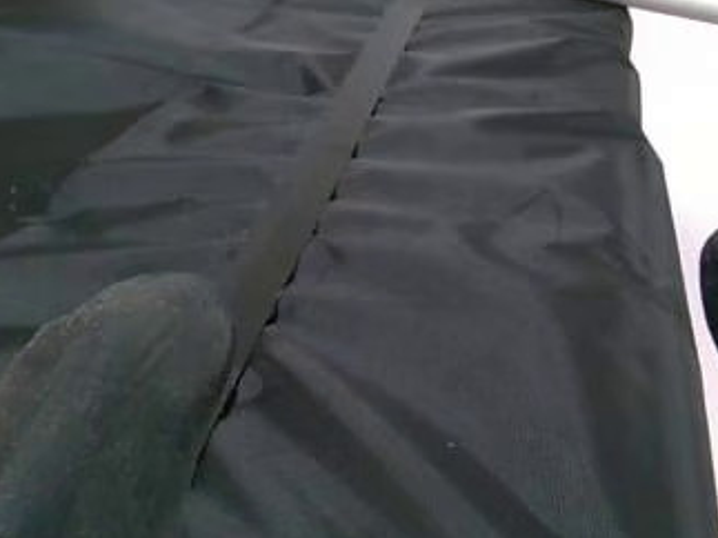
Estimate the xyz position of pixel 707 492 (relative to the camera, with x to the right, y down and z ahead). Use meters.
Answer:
(0.076, 0.049, 0.197)

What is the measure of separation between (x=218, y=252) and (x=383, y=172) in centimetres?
6.8

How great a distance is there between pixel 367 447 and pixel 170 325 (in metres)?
0.126

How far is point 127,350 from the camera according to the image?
0.265ft

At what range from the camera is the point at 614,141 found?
0.325 meters

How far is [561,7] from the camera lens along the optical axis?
438mm

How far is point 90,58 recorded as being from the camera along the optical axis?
38.0 cm

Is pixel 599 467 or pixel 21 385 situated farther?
pixel 599 467

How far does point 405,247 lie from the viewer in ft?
0.888

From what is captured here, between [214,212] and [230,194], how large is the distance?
0.012 metres

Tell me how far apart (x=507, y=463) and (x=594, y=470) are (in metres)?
0.019

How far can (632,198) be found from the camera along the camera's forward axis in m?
0.294

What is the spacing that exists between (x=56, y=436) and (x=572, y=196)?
246 millimetres

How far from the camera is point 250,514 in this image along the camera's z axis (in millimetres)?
193

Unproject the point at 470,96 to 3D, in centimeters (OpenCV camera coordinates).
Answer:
(4.5, -6.9, 35.7)

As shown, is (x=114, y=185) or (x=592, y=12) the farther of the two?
(x=592, y=12)

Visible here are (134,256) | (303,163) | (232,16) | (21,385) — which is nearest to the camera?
(21,385)

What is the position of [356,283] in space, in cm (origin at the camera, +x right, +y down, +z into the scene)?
(-0.1, 0.4, 25.7)

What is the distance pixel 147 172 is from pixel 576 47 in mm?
202

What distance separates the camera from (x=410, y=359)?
23.1 centimetres

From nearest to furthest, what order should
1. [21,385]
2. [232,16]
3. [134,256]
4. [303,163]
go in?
[21,385], [134,256], [303,163], [232,16]

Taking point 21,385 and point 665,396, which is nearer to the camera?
point 21,385

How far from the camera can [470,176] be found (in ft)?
1.000
